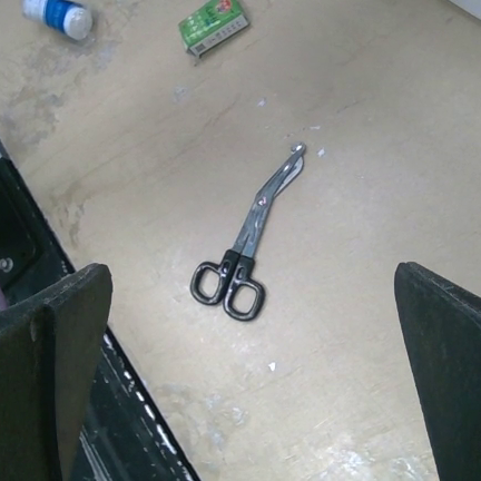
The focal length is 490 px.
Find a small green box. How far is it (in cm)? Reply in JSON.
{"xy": [217, 21], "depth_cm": 41.9}
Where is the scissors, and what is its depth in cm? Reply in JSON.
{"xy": [233, 270], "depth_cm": 38.0}
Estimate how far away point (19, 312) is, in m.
0.102
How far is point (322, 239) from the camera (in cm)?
36.1
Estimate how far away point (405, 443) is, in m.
0.310
